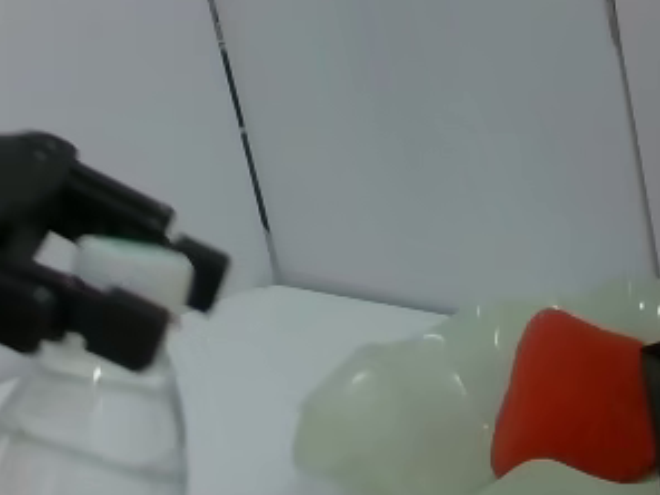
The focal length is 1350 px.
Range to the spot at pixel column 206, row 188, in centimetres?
The spot at pixel column 206, row 188 sits about 98.5 centimetres away.
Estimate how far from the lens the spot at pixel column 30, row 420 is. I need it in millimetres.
Roughly 386 millimetres.
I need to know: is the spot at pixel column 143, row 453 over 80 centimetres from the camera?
No
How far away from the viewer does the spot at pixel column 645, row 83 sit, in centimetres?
About 63.1 centimetres.
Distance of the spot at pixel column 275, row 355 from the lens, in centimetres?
83.9 centimetres.
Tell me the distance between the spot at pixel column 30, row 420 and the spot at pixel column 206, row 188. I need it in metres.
Roughly 0.606 metres.
